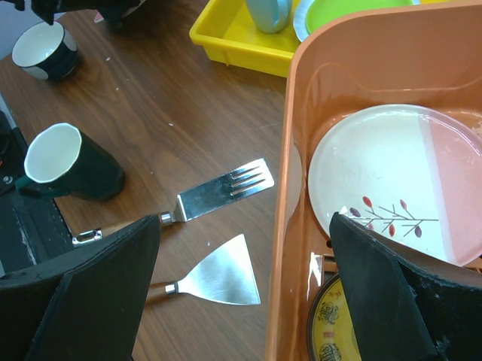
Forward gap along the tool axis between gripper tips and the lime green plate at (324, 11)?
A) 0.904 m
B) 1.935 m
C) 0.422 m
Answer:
C) 0.422 m
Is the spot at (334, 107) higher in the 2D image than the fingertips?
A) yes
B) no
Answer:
A) yes
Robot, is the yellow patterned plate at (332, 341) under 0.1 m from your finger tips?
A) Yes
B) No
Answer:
B) No
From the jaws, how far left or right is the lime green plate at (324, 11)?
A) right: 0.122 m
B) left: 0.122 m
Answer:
A) right: 0.122 m
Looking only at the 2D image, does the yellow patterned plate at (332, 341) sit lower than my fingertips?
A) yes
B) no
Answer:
A) yes
